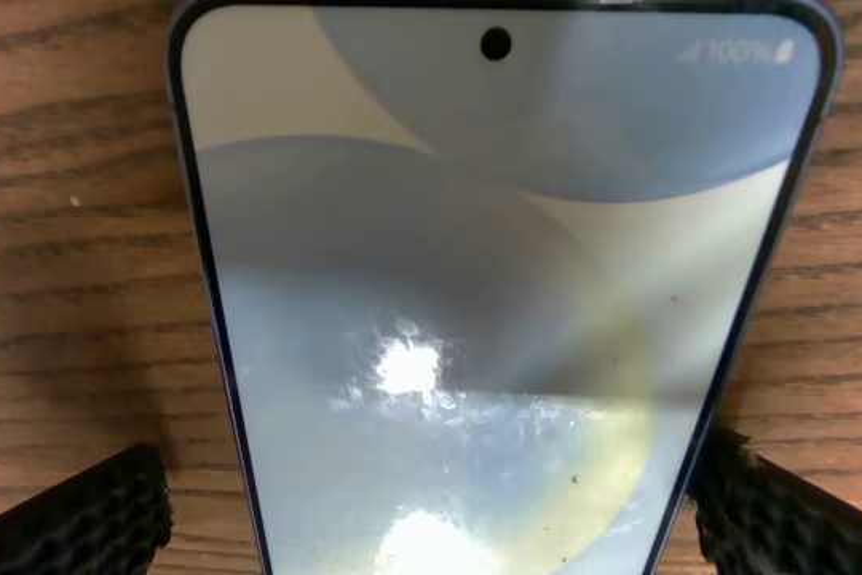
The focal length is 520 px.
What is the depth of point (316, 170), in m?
0.065
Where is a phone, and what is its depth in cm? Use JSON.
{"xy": [495, 174], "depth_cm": 6.4}
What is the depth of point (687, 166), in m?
0.061
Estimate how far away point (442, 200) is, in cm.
6.6
